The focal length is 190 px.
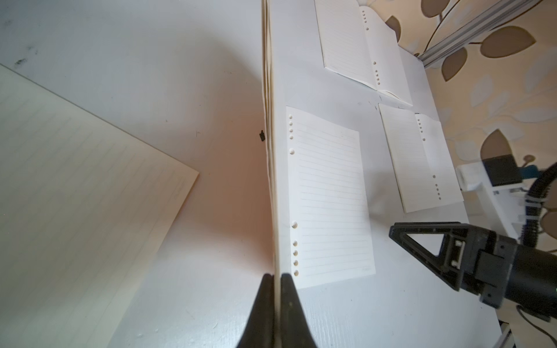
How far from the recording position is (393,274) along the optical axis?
0.990ft

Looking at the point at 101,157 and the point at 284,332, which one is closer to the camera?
the point at 284,332

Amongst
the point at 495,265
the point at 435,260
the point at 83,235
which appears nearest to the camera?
the point at 83,235

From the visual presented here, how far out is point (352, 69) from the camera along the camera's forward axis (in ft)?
1.226

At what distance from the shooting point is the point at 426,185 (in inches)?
16.48

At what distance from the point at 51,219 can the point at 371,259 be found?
341mm

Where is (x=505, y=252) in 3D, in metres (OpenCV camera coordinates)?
(0.234, 0.076, 0.199)

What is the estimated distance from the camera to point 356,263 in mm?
266

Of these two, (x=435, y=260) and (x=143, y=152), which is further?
(x=435, y=260)

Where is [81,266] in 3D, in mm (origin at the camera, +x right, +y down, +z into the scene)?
(-137, 60, 134)

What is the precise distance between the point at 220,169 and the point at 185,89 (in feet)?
0.280

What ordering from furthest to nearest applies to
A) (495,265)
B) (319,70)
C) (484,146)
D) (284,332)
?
(484,146)
(319,70)
(495,265)
(284,332)

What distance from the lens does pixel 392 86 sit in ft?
1.455

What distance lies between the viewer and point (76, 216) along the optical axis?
0.454 feet

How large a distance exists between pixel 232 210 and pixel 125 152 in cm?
10.3

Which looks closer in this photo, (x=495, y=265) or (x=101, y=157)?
(x=101, y=157)

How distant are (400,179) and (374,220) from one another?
116 millimetres

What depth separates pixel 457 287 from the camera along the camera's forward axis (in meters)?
0.210

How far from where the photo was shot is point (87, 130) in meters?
0.152

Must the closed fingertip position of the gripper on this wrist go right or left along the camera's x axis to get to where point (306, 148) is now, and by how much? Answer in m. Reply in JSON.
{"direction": "right", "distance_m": 0.039}

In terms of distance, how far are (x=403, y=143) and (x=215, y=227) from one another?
0.412 metres

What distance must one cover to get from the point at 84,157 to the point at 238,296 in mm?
166

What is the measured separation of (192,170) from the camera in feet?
0.607

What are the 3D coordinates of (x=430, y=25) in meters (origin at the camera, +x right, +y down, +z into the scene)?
(0.419, -0.380, 0.532)

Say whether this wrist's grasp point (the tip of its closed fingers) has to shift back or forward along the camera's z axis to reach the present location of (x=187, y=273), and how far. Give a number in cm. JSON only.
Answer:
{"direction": "forward", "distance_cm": 6.9}

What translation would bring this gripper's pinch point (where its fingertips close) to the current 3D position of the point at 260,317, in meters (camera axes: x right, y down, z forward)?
(-0.006, -0.004, -0.029)

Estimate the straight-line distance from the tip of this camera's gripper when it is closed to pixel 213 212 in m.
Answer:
0.112
